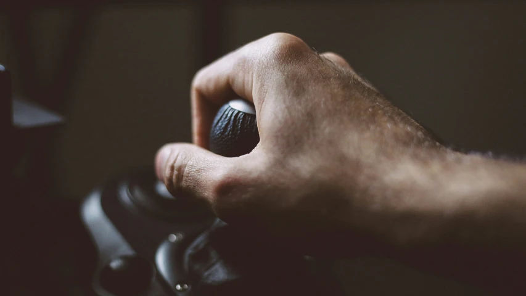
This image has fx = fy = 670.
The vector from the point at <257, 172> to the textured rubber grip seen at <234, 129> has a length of 4.4 cm.
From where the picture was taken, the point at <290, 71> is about 42.9 cm away.
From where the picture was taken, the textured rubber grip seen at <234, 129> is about 44.0 cm away.
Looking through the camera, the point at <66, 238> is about 51.4 cm away.
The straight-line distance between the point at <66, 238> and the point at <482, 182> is 31.1 cm.
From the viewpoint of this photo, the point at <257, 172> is 40.9 cm away.
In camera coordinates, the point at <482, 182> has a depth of 38.3 cm.
